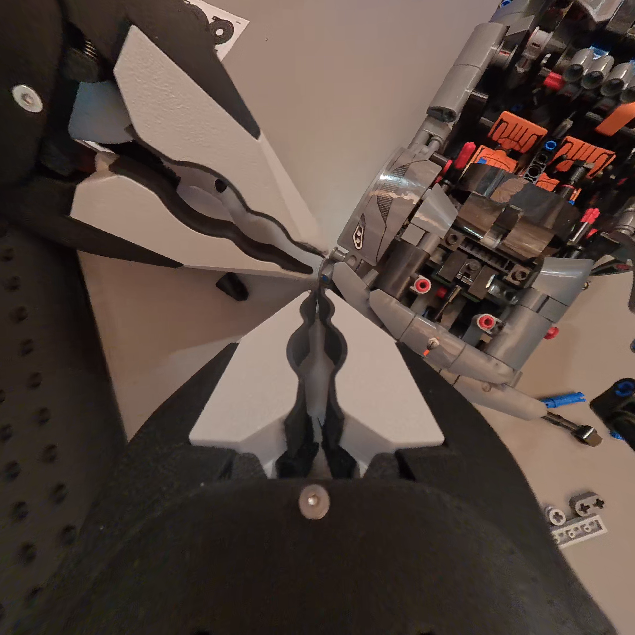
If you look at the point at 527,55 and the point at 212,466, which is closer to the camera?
the point at 212,466

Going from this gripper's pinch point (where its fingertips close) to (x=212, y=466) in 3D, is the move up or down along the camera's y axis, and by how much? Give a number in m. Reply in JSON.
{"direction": "down", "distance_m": 0.048}

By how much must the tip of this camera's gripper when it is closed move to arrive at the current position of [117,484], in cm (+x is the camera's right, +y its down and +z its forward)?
(-4.2, 4.9, -9.7)

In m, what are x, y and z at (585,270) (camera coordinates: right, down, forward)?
(0.109, -0.019, 0.108)

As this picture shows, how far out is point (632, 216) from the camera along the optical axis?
11.9 centimetres

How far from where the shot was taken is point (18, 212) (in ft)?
0.31

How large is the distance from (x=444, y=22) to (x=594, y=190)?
0.550ft

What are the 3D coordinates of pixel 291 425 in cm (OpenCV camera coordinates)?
(-0.7, 2.8, 7.0)

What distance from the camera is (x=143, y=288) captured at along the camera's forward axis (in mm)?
182

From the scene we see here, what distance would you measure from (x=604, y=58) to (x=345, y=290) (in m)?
0.14

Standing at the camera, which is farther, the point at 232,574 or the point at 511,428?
the point at 511,428

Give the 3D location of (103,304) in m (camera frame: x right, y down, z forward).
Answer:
(-0.147, -0.009, 0.183)

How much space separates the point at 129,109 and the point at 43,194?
0.04 m

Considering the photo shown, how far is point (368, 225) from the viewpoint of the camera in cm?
13.1

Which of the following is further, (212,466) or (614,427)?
(614,427)

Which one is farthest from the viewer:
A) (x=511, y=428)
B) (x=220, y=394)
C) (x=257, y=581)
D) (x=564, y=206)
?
(x=511, y=428)

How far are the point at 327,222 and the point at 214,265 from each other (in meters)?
0.09

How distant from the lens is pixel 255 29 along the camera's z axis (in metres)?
0.21

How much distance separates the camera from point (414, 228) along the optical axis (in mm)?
120

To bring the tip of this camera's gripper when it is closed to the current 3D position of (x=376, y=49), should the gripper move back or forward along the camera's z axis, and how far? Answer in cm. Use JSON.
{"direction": "forward", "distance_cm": 4.2}

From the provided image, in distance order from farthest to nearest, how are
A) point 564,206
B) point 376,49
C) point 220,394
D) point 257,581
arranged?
1. point 376,49
2. point 564,206
3. point 220,394
4. point 257,581

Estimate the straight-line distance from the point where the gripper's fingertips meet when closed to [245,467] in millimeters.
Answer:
107

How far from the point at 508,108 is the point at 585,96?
33 millimetres

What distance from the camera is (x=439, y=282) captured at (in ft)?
0.44

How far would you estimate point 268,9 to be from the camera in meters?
0.21

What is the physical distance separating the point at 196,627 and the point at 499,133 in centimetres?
21.2

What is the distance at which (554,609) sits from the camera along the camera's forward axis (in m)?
0.04
